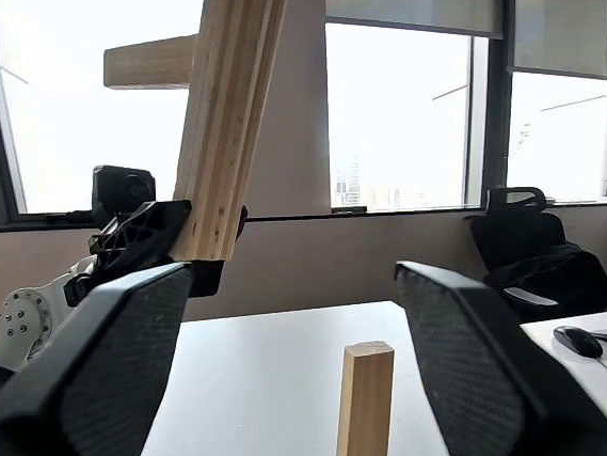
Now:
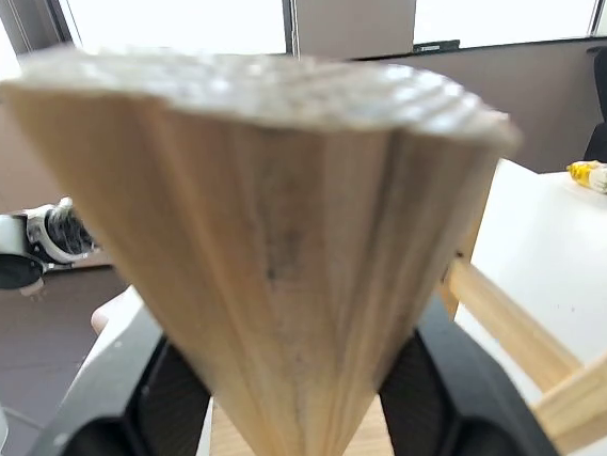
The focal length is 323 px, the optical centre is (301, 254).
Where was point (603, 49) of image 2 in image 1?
[475, 217]
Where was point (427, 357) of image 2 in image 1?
on the gripper
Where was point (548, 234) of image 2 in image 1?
hidden
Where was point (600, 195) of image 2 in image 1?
hidden
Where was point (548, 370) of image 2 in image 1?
out of view
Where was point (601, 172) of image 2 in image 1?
hidden
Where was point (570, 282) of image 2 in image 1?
out of view
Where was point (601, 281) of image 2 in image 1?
out of view
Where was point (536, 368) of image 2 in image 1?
out of view
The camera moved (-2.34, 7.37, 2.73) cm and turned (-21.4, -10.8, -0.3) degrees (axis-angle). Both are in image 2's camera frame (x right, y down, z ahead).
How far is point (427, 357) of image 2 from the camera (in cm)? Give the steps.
In image 1: it moves with the camera, so can't triangulate
Depth ≈ 6.1 cm
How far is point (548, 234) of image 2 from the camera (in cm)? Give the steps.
In image 1: hidden, so can't triangulate
Depth ≈ 49.7 cm
